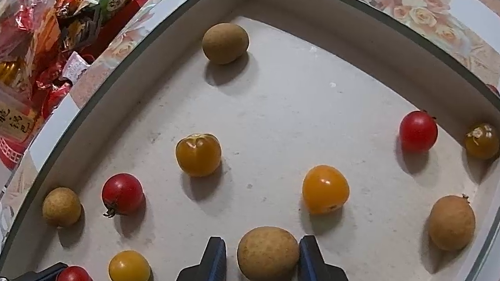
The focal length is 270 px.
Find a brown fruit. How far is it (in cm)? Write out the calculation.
Pixel: (267, 259)
Endpoints: (237, 256), (298, 254)
Apparent span = sqrt((298 - 237)^2 + (256 - 254)^2) = 61 px
True span: about 2.6 cm
Depth = focal length * true span / apparent span = 270 * 2.6 / 61 = 11.5 cm
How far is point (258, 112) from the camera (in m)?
0.149
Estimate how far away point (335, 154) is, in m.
0.138
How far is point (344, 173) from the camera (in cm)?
13.5
